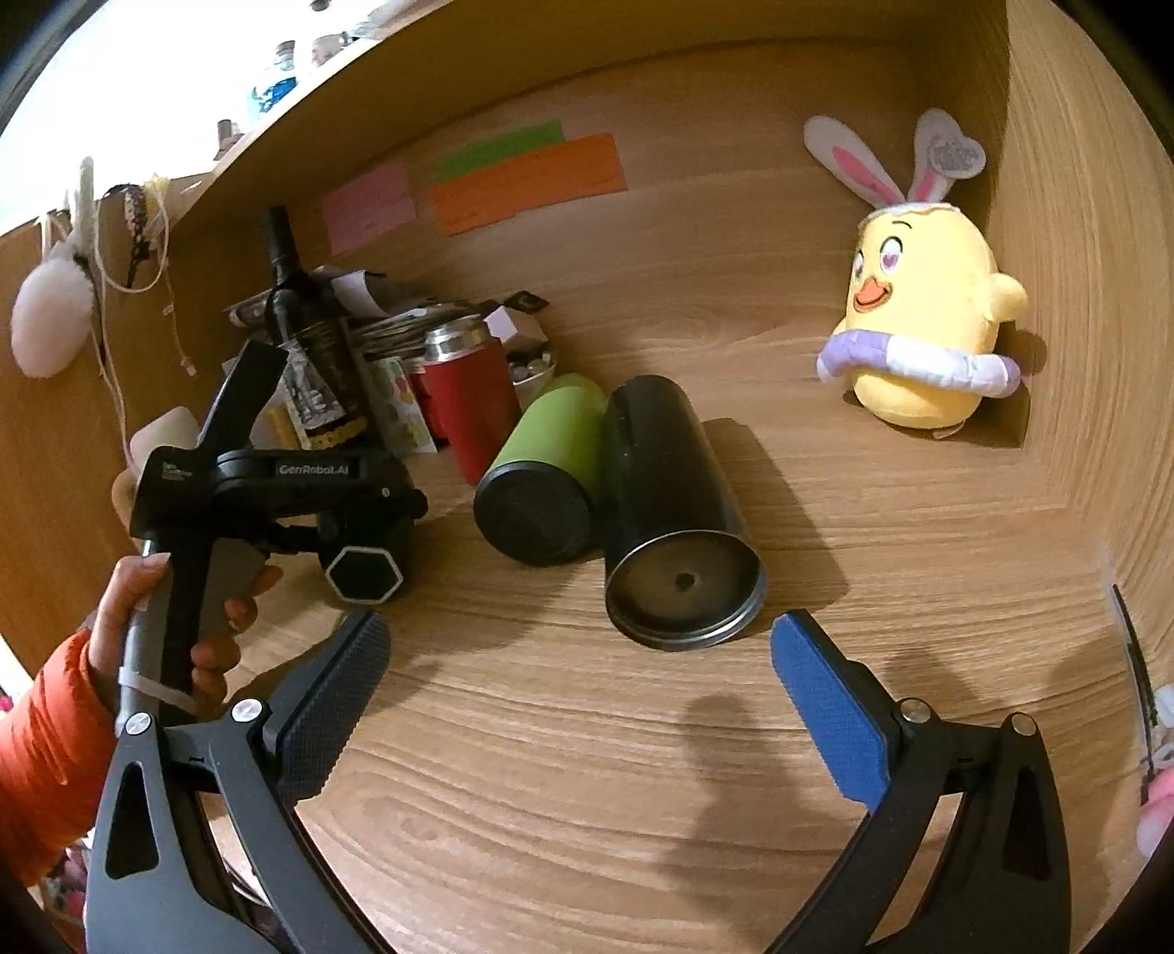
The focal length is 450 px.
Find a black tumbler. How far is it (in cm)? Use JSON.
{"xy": [687, 581], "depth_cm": 17.2}
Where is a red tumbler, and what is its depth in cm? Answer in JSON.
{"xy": [467, 369], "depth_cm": 30.2}
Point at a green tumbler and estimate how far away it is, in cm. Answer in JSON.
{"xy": [536, 498], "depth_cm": 23.3}
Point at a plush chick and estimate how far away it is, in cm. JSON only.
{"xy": [927, 282], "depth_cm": 20.8}
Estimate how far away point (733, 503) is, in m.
0.18
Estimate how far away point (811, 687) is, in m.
0.09
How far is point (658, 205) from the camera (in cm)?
36.6
